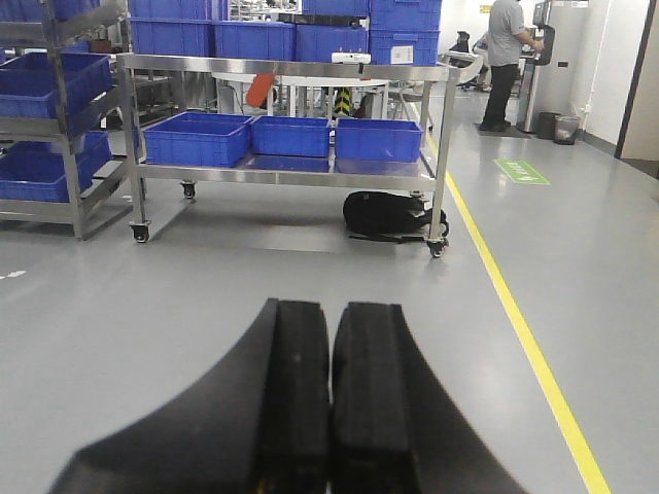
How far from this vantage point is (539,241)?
2.65 metres

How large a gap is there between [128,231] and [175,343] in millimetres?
1072

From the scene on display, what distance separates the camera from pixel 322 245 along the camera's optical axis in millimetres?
2480

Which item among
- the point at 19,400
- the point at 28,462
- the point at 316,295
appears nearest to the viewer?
the point at 28,462

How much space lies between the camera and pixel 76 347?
1.66 m

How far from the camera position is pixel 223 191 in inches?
125.87

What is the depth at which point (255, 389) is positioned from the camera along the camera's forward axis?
79mm

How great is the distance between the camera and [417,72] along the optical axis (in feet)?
7.19

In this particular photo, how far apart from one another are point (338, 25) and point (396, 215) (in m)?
0.96

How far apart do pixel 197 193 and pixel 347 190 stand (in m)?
0.94

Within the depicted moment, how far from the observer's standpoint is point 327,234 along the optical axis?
260.9 centimetres

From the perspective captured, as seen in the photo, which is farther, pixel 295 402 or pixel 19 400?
pixel 19 400

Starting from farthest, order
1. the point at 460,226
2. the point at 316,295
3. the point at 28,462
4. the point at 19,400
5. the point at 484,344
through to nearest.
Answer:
the point at 460,226 → the point at 316,295 → the point at 484,344 → the point at 19,400 → the point at 28,462

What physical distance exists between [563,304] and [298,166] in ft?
4.20

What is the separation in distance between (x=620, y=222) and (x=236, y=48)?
2342 mm

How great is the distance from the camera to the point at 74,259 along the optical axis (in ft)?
7.40

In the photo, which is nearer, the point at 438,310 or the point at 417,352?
the point at 417,352

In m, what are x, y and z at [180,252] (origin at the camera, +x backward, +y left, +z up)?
(-2.354, 0.632, -0.126)

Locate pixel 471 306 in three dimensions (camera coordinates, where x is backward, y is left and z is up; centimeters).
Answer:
(-199.5, -59.4, -31.5)

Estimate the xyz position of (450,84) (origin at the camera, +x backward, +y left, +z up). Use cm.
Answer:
(-219.2, -56.4, 60.0)

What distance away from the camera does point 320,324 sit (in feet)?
0.34

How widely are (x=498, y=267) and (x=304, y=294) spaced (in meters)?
0.94

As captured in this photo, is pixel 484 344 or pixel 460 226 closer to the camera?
pixel 484 344
